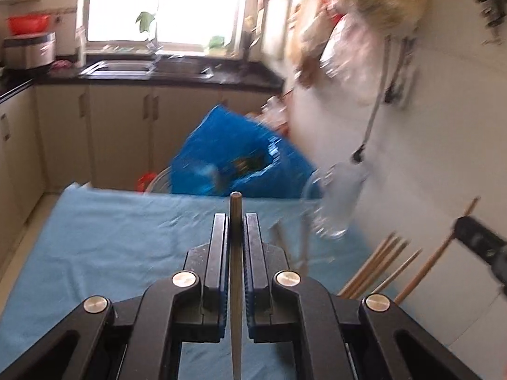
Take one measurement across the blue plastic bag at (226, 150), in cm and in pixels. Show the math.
True size ≈ 38.5 cm
Opposite edges: (181, 149), (301, 154)
Size in pixels = √((301 − 181)² + (154 − 149)²) = 120 px
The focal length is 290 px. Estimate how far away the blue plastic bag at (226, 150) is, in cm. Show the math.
Depth = focal length × true size ÷ size in pixels = 290 × 38.5 ÷ 120 = 93.0 cm
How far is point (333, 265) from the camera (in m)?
0.522
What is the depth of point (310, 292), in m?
0.073
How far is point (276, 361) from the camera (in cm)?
33.0
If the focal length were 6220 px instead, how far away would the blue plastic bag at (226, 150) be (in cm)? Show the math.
Depth = focal length × true size ÷ size in pixels = 6220 × 38.5 ÷ 120 = 1995.6 cm
